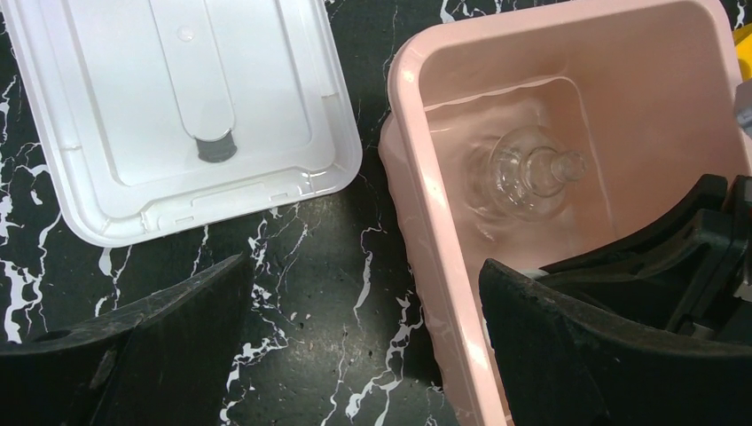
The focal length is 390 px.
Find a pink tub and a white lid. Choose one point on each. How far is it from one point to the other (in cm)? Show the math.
Pink tub: at (614, 71), depth ≈ 27.9 cm
White lid: at (155, 75), depth ≈ 28.8 cm
Offset across the image ≈ 34.3 cm
Depth offset = 28.8 - 27.9 = 0.9 cm
Straight-line distance = sqrt(offset across the image^2 + depth offset^2) = sqrt(34.3^2 + 0.9^2) = 34.3 cm
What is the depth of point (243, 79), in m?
0.301
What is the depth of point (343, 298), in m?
0.319
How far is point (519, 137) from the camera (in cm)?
29.6
